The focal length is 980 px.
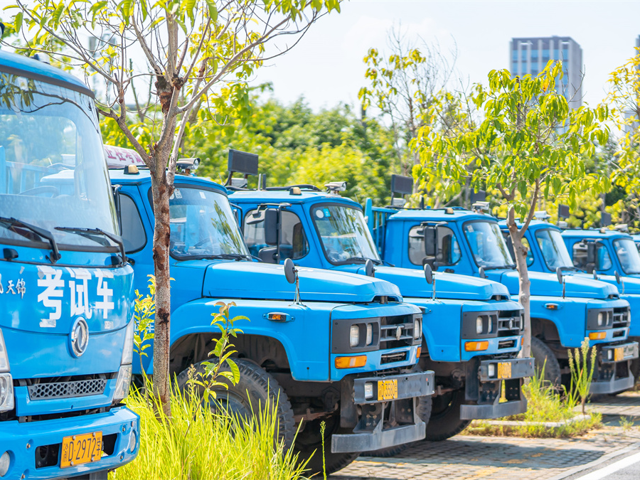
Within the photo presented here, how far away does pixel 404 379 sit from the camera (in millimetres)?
8206

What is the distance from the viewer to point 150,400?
7446 millimetres

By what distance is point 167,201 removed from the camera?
7.18m

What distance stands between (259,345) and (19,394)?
3.40m

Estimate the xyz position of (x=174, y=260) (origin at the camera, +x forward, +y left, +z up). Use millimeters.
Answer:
(8535, 1265, -179)

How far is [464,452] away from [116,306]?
582cm

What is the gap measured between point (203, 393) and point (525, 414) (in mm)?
5134

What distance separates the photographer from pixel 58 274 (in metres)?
5.15

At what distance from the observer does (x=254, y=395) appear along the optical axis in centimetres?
780

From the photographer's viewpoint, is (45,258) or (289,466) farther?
(289,466)

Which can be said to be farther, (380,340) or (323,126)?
(323,126)

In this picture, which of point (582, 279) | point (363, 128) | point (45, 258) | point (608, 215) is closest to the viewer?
point (45, 258)

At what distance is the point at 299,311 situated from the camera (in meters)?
7.93

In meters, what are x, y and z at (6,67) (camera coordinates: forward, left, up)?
(5.36, 1.71, 0.94)

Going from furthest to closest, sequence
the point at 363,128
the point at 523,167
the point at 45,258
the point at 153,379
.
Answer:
the point at 363,128 → the point at 523,167 → the point at 153,379 → the point at 45,258

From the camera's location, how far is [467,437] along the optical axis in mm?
11514

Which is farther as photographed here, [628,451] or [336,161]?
[336,161]

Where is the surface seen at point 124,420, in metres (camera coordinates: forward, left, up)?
(5.60, 1.12, -1.03)

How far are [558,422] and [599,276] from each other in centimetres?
549

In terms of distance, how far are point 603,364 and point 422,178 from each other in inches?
147

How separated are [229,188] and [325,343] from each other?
390 centimetres

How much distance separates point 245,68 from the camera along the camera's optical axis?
28.0 ft

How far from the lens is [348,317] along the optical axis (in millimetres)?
7868
